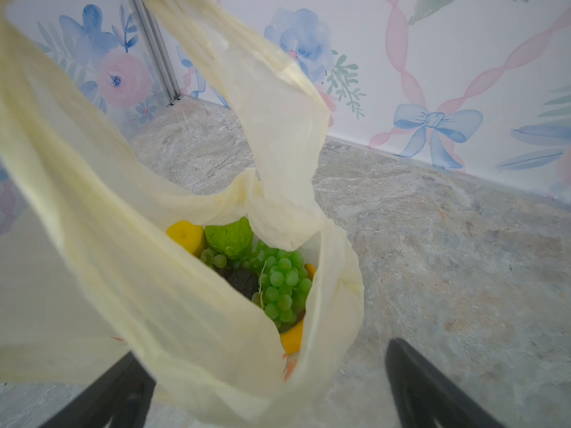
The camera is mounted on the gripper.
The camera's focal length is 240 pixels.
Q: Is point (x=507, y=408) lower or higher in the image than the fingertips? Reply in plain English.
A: In the image, point (x=507, y=408) appears lower than the fingertips.
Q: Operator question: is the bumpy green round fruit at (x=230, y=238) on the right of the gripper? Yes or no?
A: no
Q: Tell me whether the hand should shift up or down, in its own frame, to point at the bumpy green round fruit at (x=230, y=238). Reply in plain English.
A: For pointing at the bumpy green round fruit at (x=230, y=238), the required vertical shift in the gripper's own frame is down.
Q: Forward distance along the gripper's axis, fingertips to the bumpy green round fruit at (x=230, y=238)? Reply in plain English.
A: The gripper's remaining advance to be level with the bumpy green round fruit at (x=230, y=238) is 23.2 cm.
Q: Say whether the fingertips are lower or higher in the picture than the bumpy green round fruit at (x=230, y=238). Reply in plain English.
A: In the picture, the fingertips appear lower than the bumpy green round fruit at (x=230, y=238).
